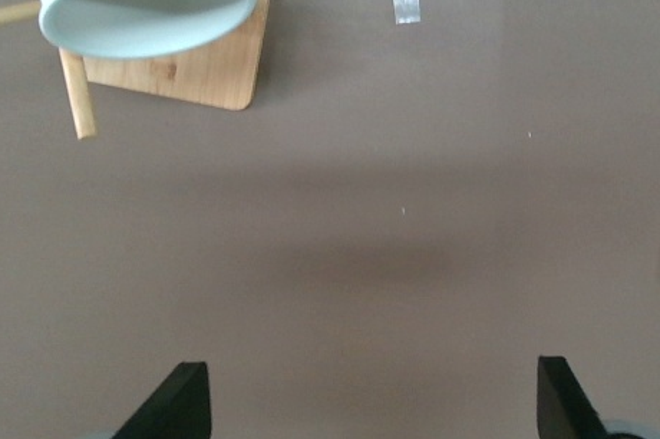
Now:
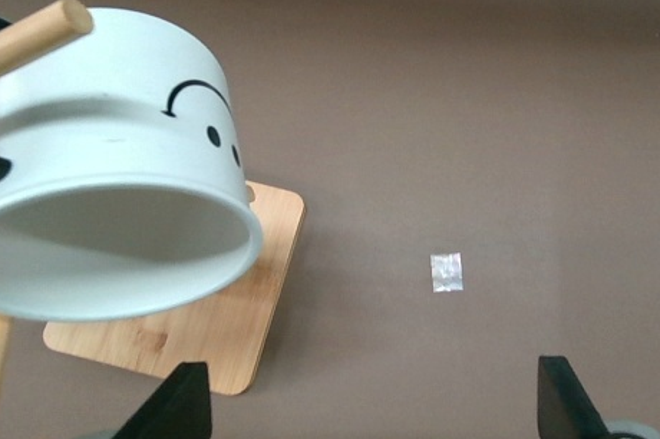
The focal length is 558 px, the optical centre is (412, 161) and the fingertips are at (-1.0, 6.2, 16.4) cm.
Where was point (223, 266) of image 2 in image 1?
[224, 16]
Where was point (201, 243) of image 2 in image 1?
out of view
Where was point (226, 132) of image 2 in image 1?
out of view
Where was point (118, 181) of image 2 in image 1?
out of view
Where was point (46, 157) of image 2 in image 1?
out of view
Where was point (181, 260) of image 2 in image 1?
[191, 12]
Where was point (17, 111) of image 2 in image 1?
out of view
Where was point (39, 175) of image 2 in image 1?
out of view
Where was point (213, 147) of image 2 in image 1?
out of view
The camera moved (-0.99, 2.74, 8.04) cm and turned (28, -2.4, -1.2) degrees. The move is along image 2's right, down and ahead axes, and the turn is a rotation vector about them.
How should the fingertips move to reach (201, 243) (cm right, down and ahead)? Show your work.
Match in image 1: out of view, so can't triangulate
Depth by eye ≈ 23.5 cm
Right of the camera = (x − centre x) × depth ÷ focal length = (201 − 412) × 23.5 ÷ 558 = -8.9 cm
Down from the camera = (y − centre y) × depth ÷ focal length = (243 − 161) × 23.5 ÷ 558 = 3.5 cm
Offset = (right, down, depth) − fingertips = (-8.9, 3.5, 23.5) − (-1.0, 6.2, 16.4) = (-7.9, -2.7, 7.1) cm
Would the fingertips close on that exact spot? no
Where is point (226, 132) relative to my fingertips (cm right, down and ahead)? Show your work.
Match in image 1: out of view, so can't triangulate
Depth by eye ≈ 20.9 cm
Right of the camera = (x − centre x) × depth ÷ focal length = (226 − 412) × 20.9 ÷ 558 = -7.0 cm
Down from the camera = (y − centre y) × depth ÷ focal length = (132 − 161) × 20.9 ÷ 558 = -1.1 cm
Offset = (right, down, depth) − fingertips = (-7.0, -1.1, 20.9) − (-1.0, 6.2, 16.4) = (-6.0, -7.3, 4.5) cm
Would the fingertips close on that exact spot? no
